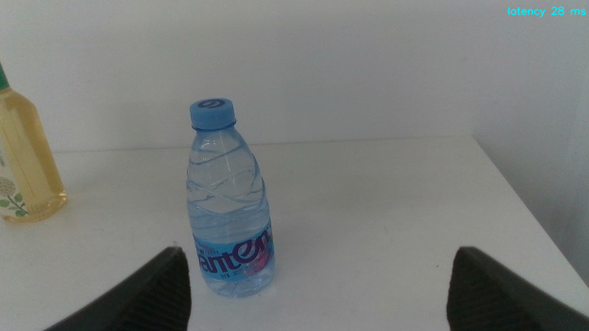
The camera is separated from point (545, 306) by eight centimetres.
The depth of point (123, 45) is sixty centimetres.
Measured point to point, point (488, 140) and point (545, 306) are sixty-one centimetres apart.
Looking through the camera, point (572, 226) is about sixty-five centimetres away.
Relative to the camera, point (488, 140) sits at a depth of sixty-four centimetres.
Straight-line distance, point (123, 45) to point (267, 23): twenty centimetres.
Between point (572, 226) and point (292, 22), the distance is fifty-one centimetres.
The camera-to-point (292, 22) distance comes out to fifty-seven centimetres.
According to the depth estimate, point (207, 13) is fifty-seven centimetres from the camera.
